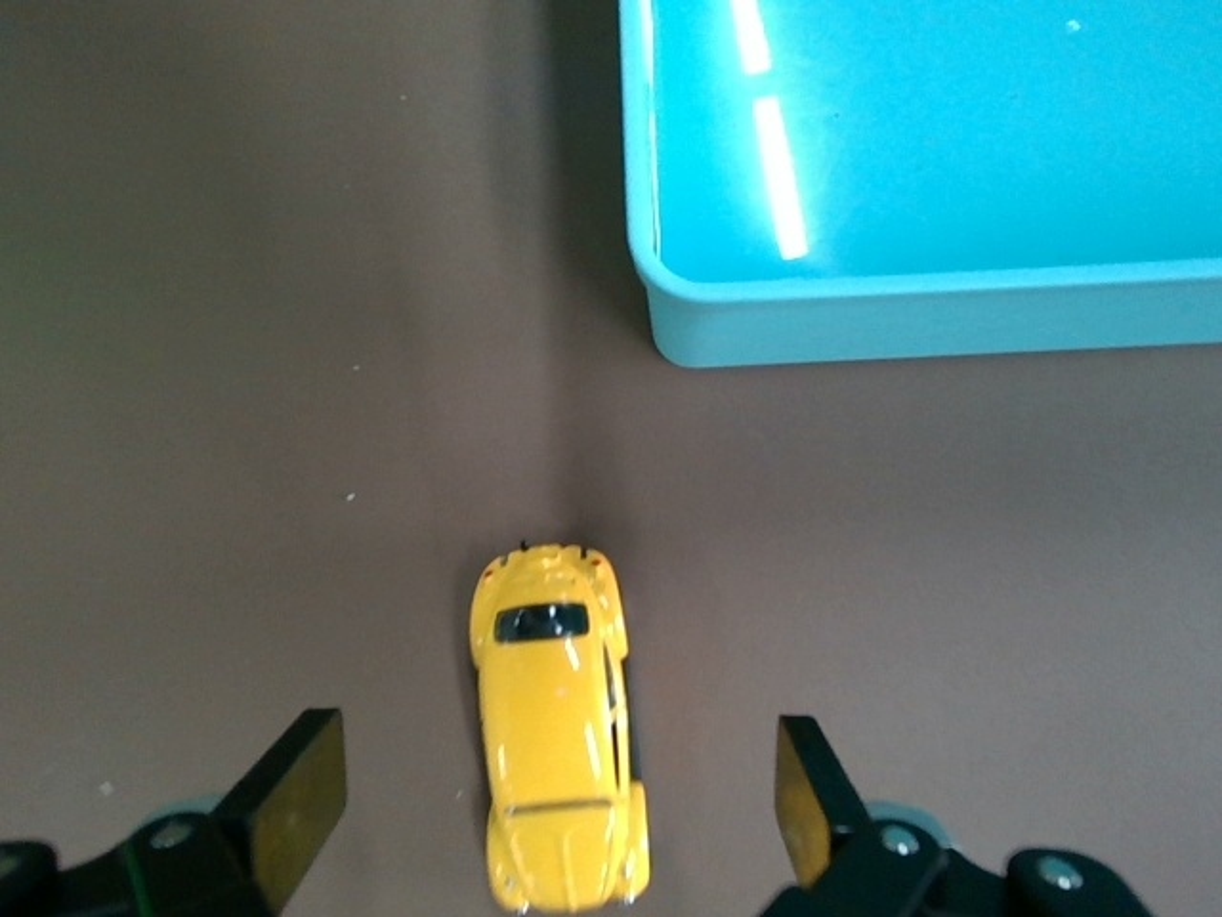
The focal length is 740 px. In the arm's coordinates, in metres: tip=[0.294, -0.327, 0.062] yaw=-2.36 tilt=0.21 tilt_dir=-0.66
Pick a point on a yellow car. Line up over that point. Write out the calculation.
Yellow car: pixel (548, 639)
Spot straight below the gripper: (578, 691)
Offset right in the picture ≈ -0.009 m
Offset up in the picture ≈ 0.014 m
Picture right, in the arm's axes = (cos(yaw), sin(yaw)) = (cos(-2.36), sin(-2.36)) = (-0.710, -0.704)
Picture up, in the arm's axes = (-sin(yaw), cos(yaw)) = (0.704, -0.710)
Move = offset right × picture right + offset up × picture up = -0.009 × (-0.710, -0.704) + 0.014 × (0.704, -0.710) = (0.016, -0.004) m
Goal = tip + move = (0.294, -0.327) + (0.016, -0.004) = (0.310, -0.331) m
Length of the move = √(0.016² + (-0.004)²) = 0.016 m
Lined up before the move (within 0.02 m)? 0.016 < 0.02, so yes
